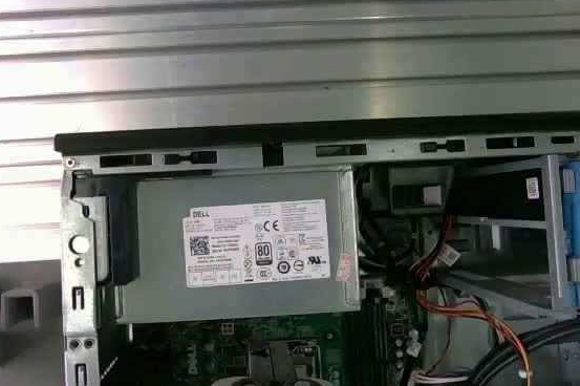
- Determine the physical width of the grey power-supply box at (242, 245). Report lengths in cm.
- 7.6cm
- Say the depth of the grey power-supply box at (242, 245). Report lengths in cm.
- 22.2cm
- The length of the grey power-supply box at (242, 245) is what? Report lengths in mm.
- 117mm
